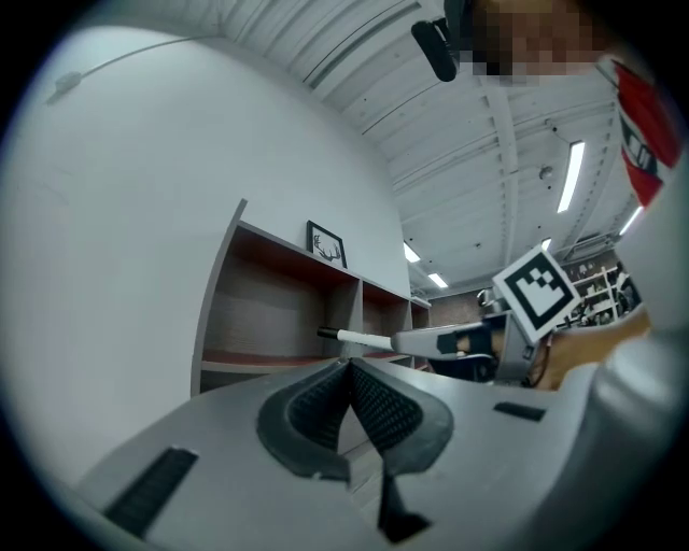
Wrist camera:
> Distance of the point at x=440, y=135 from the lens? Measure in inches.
Roughly 47 inches.
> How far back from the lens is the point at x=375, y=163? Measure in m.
That's 1.24 meters.
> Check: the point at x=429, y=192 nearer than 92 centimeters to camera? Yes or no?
No
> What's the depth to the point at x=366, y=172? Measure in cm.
That's 103 centimeters.
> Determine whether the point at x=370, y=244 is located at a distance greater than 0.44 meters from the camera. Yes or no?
Yes
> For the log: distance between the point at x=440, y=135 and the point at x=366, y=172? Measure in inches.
I get 42 inches.
